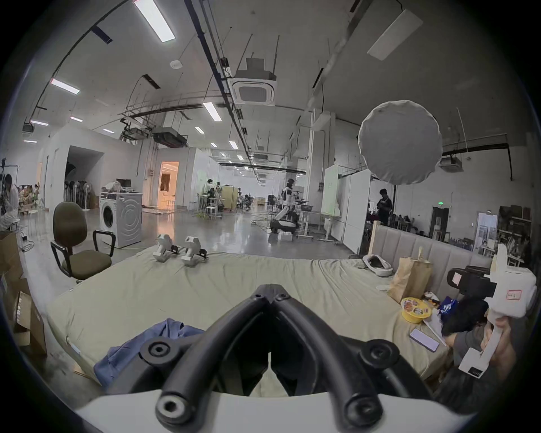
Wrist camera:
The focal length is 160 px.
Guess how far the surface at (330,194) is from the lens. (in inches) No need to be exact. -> Close to 173 inches.
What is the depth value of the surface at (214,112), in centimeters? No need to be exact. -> It's 395 centimeters away.
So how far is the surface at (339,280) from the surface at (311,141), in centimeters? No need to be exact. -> Looks like 631 centimeters.
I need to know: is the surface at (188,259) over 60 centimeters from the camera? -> yes
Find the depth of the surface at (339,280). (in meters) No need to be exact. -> I'd say 0.93 meters.
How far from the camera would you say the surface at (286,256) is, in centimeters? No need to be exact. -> 277 centimeters or so.
